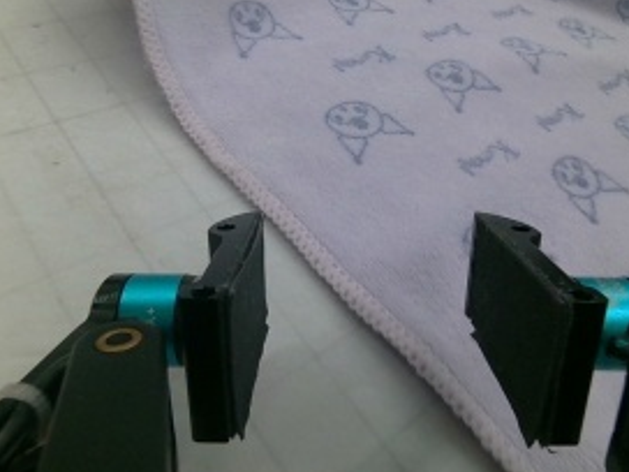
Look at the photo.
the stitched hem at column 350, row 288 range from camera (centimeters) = 12.6
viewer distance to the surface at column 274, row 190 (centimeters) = 13.4
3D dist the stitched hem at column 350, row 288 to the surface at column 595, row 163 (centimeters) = 12.0
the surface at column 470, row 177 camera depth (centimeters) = 16.5
